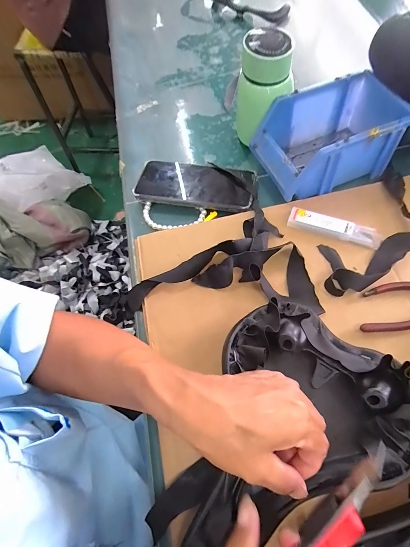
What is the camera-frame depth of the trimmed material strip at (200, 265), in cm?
31.8
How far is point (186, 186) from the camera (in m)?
0.369
